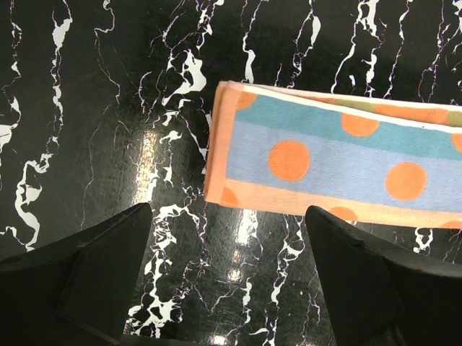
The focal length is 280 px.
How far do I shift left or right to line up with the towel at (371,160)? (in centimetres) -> It comes to 15.1 cm to the right.
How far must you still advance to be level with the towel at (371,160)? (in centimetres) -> It's 12.7 cm.
